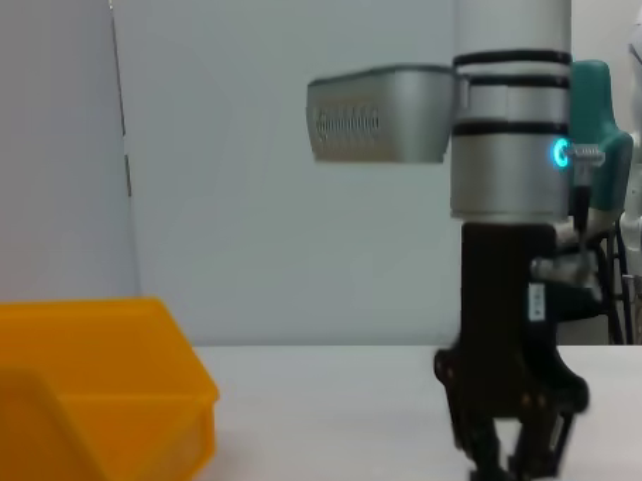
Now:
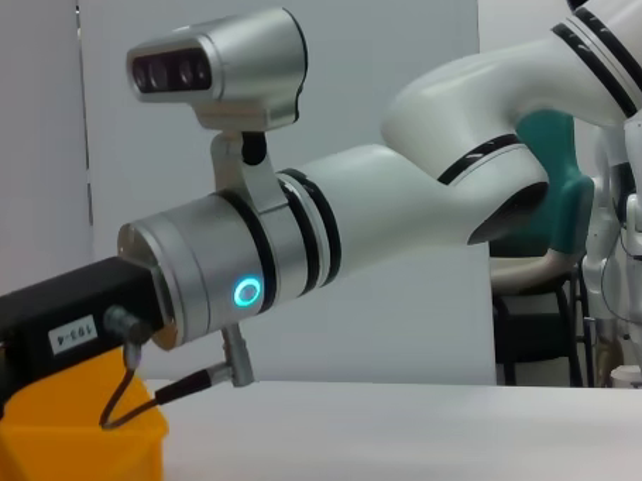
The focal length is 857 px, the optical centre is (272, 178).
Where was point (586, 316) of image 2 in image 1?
[624, 274]
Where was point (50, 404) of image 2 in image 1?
[102, 373]
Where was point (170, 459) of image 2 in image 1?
[219, 424]
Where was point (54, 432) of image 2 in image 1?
[107, 400]
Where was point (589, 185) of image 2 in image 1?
[627, 141]
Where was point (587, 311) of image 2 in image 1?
[625, 268]
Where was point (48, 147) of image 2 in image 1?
[86, 120]
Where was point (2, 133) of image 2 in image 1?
[40, 107]
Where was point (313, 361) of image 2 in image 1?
[356, 326]
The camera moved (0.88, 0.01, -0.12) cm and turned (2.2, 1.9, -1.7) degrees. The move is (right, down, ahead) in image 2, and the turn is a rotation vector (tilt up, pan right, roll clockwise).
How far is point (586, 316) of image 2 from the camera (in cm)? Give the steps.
Same point in image 1: (624, 274)
Lens distortion: small
Corrected for the turn = (624, 274) rotated by (-2.2, -1.9, 1.7) degrees = (590, 316)
Parallax in x = 590 − 586 = 4 px, too small to triangulate
Depth by eye ≈ 228.1 cm
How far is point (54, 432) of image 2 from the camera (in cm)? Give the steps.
Same point in image 1: (107, 400)
Lens distortion: small
Corrected for the turn = (107, 400) rotated by (-2.2, -1.9, 1.7) degrees = (68, 432)
Parallax in x = 68 − 54 = 14 px
Pixels from centre = 68 − 272 = -204 px
Depth = (focal length × move right − pixels from centre × move ahead) / parallax = (857 × 0.88 − (-204) × (-0.12)) / 14 = (754.16 − 24.48) / 14 = 729.68 / 14 = 52.1 cm
